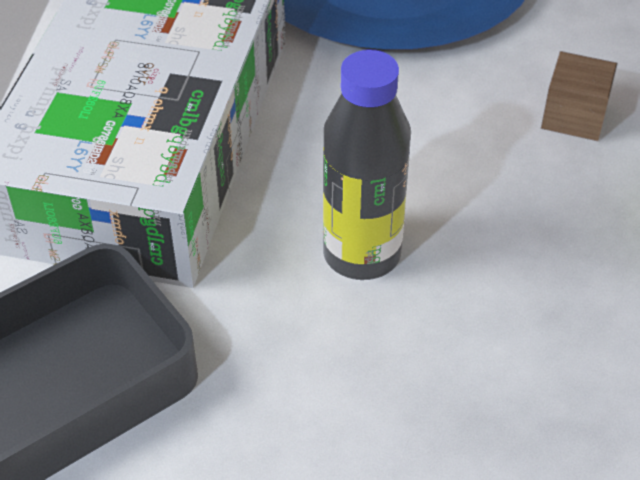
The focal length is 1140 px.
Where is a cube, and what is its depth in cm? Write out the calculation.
Pixel: (578, 95)
Edge pixels: (568, 134), (587, 57)
Size in the image = √((587 − 568)² + (134 − 57)²) = 79 px
Physical size ≈ 5.3 cm
Depth = focal length × physical size / size in the image = 1140 × 5.3 / 79 = 76.5 cm
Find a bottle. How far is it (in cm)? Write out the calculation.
Pixel: (365, 169)
Edge pixels: (323, 165), (408, 165)
Size in the image = 408 − 323 = 85 px
Physical size ≈ 4.7 cm
Depth = focal length × physical size / size in the image = 1140 × 4.7 / 85 = 63.0 cm
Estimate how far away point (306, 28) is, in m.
0.817
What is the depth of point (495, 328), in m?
0.657
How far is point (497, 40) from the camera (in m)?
0.831
